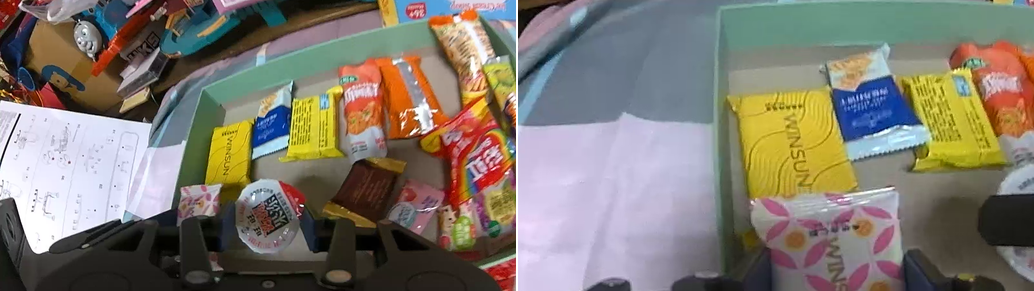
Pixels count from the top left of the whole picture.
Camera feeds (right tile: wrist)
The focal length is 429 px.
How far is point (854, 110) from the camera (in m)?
0.264
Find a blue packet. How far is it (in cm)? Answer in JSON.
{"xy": [871, 109], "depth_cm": 26.3}
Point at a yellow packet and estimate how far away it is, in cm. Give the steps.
Location: (793, 144)
Endpoints: (741, 154), (839, 133)
Size in the image = √((839 - 741)² + (154 - 133)²) = 100 px
Real size ≈ 5.7 cm
Depth = focal length · real size / size in the image = 429 · 5.7 / 100 = 24.5 cm
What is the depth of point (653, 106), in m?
0.273
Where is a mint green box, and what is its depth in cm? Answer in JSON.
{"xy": [888, 9], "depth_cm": 28.6}
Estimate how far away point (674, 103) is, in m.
0.276
